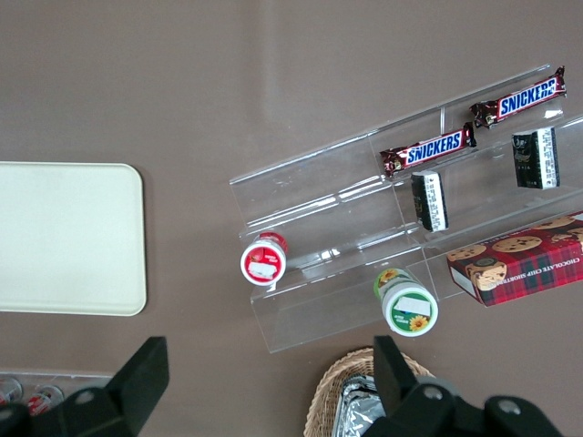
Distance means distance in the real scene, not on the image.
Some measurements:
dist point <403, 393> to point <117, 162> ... 23.5 inches.
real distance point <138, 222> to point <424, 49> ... 20.6 inches.
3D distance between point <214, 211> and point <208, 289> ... 5.3 inches.
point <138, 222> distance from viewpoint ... 23.6 inches.
